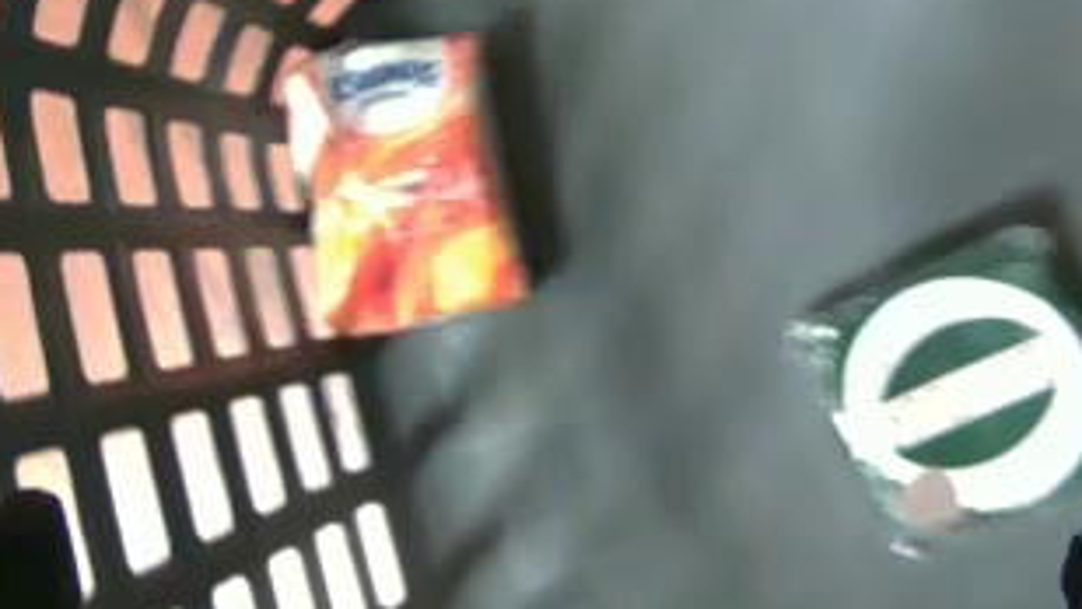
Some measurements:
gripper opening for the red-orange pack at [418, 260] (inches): 1.9
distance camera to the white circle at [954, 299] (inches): 11.1
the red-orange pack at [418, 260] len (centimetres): 7.3
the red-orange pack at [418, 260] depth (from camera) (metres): 0.295
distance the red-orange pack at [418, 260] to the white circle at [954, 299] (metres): 0.135
